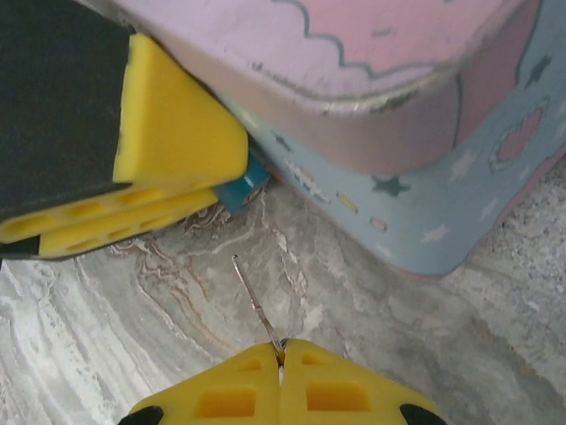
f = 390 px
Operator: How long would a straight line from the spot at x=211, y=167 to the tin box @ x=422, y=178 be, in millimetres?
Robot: 53 mm.
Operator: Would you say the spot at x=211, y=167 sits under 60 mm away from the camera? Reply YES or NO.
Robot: NO.
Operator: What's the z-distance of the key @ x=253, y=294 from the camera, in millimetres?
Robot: 143 mm.
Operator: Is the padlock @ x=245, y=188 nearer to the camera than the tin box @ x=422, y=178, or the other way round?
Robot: The tin box.
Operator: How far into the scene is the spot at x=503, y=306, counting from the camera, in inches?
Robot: 4.7 in.
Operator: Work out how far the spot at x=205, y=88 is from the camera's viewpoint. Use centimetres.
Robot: 10.2 cm.
